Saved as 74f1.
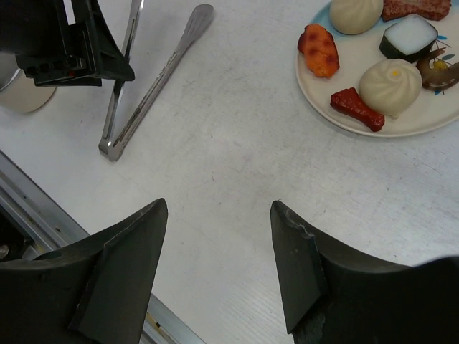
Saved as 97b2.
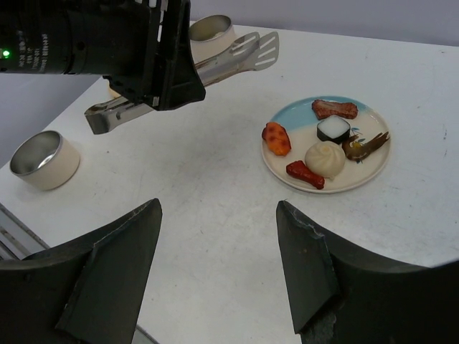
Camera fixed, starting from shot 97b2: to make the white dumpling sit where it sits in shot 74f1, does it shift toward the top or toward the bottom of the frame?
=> Toward the top.
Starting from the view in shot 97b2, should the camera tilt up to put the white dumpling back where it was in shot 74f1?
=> No.
